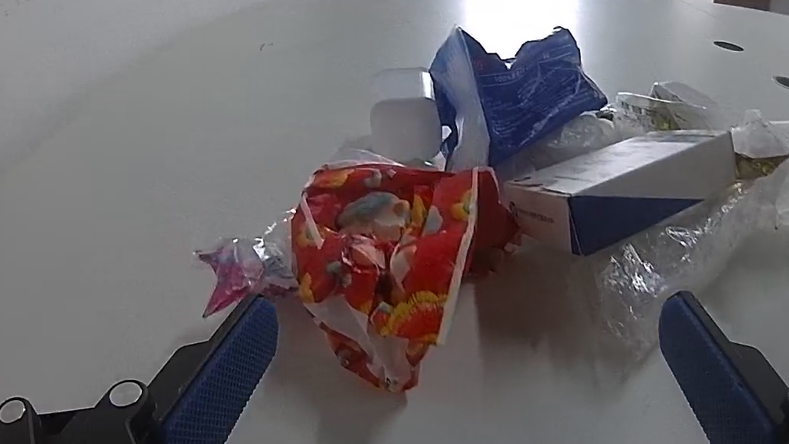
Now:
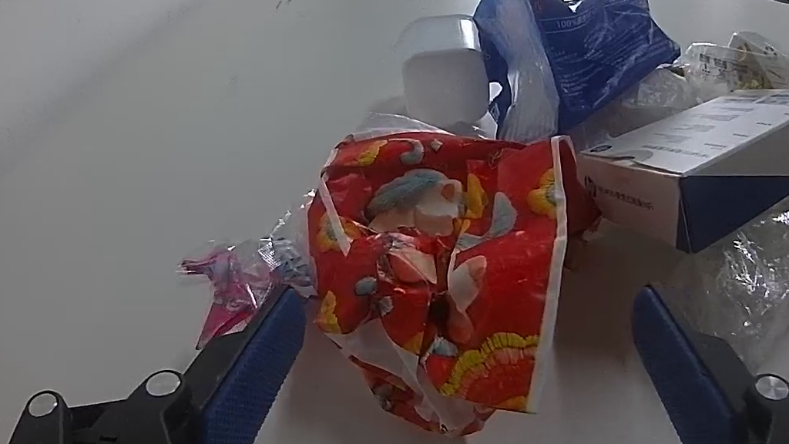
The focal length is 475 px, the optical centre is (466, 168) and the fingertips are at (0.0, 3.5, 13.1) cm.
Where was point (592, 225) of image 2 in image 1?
[513, 239]
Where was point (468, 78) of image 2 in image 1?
[424, 121]
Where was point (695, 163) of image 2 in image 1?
[583, 187]
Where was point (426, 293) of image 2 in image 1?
[375, 272]
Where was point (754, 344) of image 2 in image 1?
[637, 327]
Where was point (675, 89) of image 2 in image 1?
[594, 132]
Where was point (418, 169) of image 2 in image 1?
[376, 192]
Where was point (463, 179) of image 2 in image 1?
[410, 199]
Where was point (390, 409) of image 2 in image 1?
[348, 367]
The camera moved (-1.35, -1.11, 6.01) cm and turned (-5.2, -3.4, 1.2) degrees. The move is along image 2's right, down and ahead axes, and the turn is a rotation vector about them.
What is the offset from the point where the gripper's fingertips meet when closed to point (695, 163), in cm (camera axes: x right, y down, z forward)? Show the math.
In image 1: (583, 187)
Lens distortion: too large to triangulate
Depth: about 15.2 cm
Right of the camera: about 8.0 cm
Down from the camera: about -0.2 cm
Offset = (right, down, depth) - fingertips = (8.0, -0.2, 15.2) - (0.0, 3.5, 13.1) = (8.0, -3.7, 2.1) cm
Would closing now pinch that exact spot? no
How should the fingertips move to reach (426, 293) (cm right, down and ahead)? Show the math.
In image 1: (375, 272)
Lens distortion: small
With the camera's turn undone = (375, 272) rotated by (5.2, 3.4, -1.2) degrees = (407, 228)
Shift in y = 228 - 293 = -65 px
Pixels from centre = 228 - 168 = 60 px
Depth = (focal length * move down - pixels from centre * move ahead) / shift = (475 * (-1.11) - 60 * 6.01) / (-65) = (-527.25 - 360.6) / (-65) = -887.85 / (-65) = 13.7 cm
Right of the camera = (x - centre x) * depth / focal length = (426 - 466) * 13.7 / 475 = -1.2 cm
Down from the camera = (y - centre y) * depth / focal length = (293 - 168) * 13.7 / 475 = 3.6 cm
Offset = (right, down, depth) - fingertips = (-1.2, 3.6, 13.7) - (0.0, 3.5, 13.1) = (-1.2, 0.1, 0.6) cm
Would closing now pinch that exact spot? maybe
